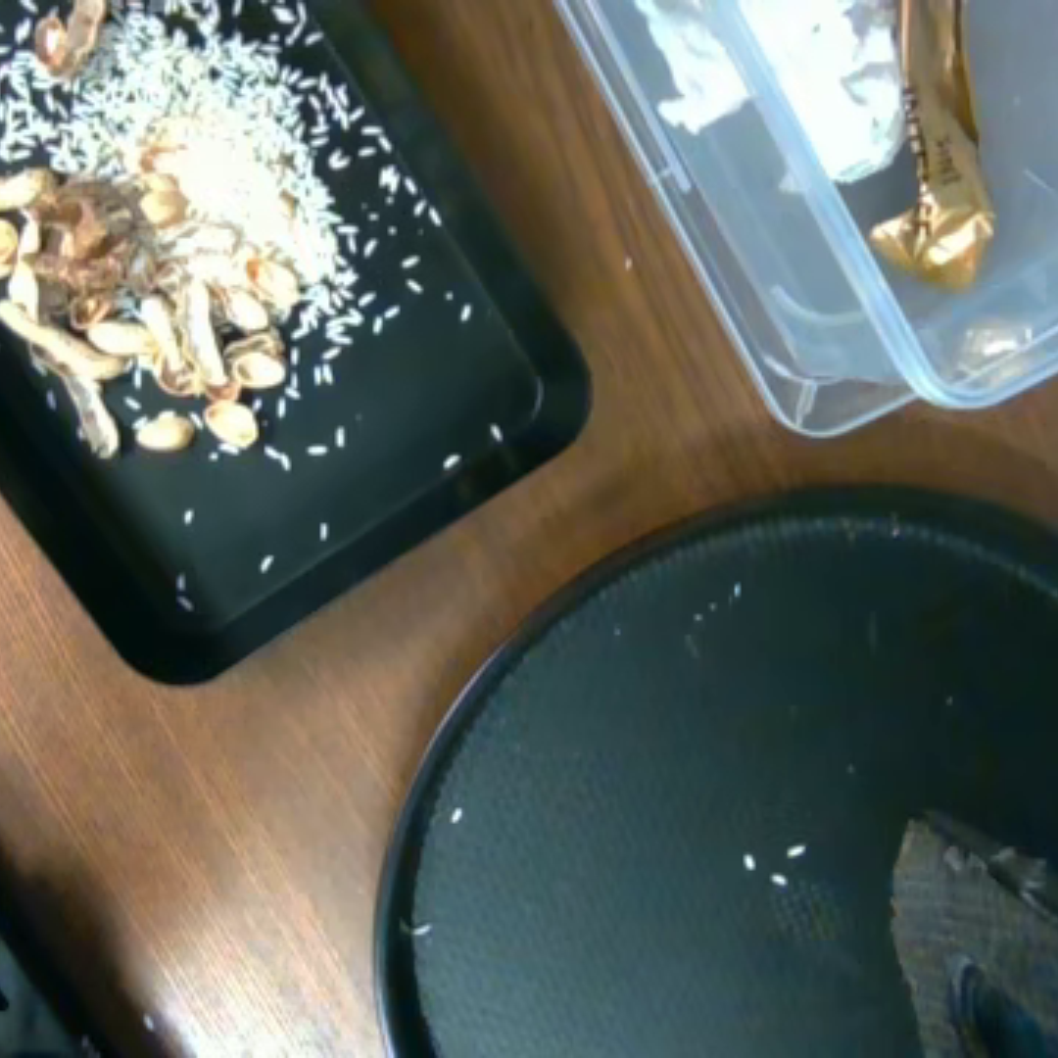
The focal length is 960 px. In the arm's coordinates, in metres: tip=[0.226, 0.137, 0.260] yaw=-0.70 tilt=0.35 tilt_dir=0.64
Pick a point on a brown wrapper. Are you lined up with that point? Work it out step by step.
Brown wrapper: pixel (936, 239)
Going straight down, the gripper lands at: (379, 537)
Gap right in the picture ≈ 0.197 m
Gap up in the picture ≈ 0.110 m
Picture right, in the arm's axes = (cos(yaw), sin(yaw)) = (cos(-0.70), sin(-0.70)) = (0.765, -0.644)
Picture up, in the arm's axes = (-sin(yaw), cos(yaw)) = (0.644, 0.765)
Move = gap right * picture right + gap up * picture up = 0.197 * (0.765, -0.644) + 0.110 * (0.644, 0.765) = (0.222, -0.043) m
New position = tip + move = (0.226, 0.137) + (0.222, -0.043) = (0.448, 0.094) m
Length of the move = sqrt(0.222^2 + (-0.043)^2) = 0.226 m
Lined up (within 0.02 m)? 0.226 >= 0.02, so no
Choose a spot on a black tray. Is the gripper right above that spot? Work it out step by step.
Black tray: pixel (471, 392)
Going straight down, the gripper lands at: (379, 537)
Gap right in the picture ≈ 0.034 m
Gap up in the picture ≈ 0.055 m
Picture right, in the arm's axes = (cos(yaw), sin(yaw)) = (cos(-0.70), sin(-0.70)) = (0.765, -0.644)
Picture up, in the arm's axes = (-sin(yaw), cos(yaw)) = (0.644, 0.765)
Move = gap right * picture right + gap up * picture up = 0.034 * (0.765, -0.644) + 0.055 * (0.644, 0.765) = (0.061, 0.020) m
New position = tip + move = (0.226, 0.137) + (0.061, 0.020) = (0.287, 0.157) m
Length of the move = sqrt(0.061^2 + 0.020^2) = 0.064 m
Lined up (within 0.02 m)? 0.064 >= 0.02, so no
